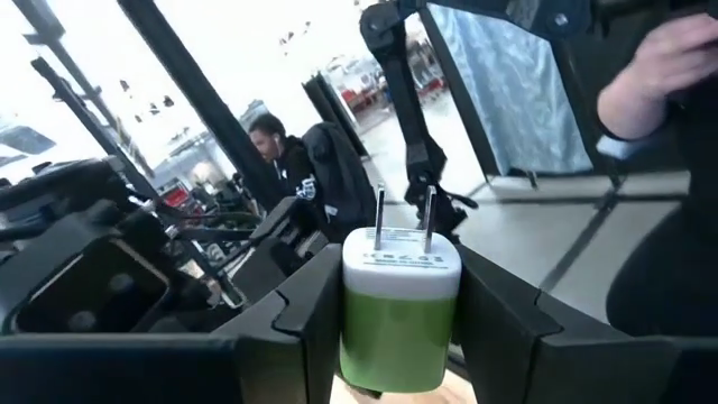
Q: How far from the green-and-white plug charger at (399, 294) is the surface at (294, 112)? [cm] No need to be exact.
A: ~397 centimeters
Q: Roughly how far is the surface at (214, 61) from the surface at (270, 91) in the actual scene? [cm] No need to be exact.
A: ~59 centimeters
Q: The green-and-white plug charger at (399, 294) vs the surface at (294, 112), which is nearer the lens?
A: the green-and-white plug charger at (399, 294)
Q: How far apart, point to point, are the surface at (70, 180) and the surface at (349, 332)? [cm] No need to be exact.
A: ~18 centimeters
